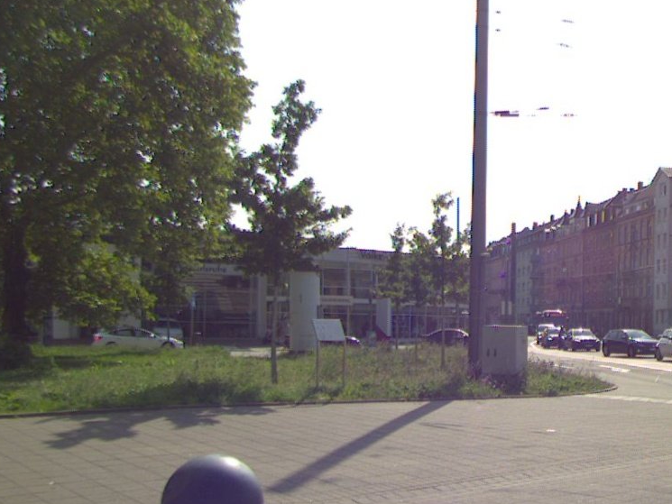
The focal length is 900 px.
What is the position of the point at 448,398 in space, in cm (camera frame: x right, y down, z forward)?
(212, 264, 1657)

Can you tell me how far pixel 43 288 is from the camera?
127 ft

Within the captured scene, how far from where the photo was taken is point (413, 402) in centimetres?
1561

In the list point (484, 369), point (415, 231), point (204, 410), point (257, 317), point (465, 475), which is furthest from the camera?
point (257, 317)

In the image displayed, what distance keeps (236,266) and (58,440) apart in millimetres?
7731

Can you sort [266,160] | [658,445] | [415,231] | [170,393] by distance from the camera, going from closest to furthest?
[658,445], [170,393], [266,160], [415,231]

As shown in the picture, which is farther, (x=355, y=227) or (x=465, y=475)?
(x=355, y=227)

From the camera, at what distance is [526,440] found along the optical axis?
36.8 feet

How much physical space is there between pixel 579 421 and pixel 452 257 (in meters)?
15.7

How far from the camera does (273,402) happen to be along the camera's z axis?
14.7 m

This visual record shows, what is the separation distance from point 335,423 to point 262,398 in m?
2.52

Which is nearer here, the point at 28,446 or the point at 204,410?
the point at 28,446

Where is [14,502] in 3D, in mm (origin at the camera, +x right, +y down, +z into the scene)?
(-2526, 1940, 7519)

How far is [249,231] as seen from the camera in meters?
17.6

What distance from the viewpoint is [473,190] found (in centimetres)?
2133

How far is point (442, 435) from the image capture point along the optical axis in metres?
11.4

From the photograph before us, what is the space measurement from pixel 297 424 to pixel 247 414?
1029 mm

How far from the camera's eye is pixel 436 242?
28744 millimetres

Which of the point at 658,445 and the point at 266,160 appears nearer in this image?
the point at 658,445

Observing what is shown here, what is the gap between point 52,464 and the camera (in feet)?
29.9

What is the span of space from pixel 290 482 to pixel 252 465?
97 centimetres

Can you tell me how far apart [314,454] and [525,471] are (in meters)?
2.35

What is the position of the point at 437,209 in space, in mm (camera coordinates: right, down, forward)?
(3265, -1319, 28778)
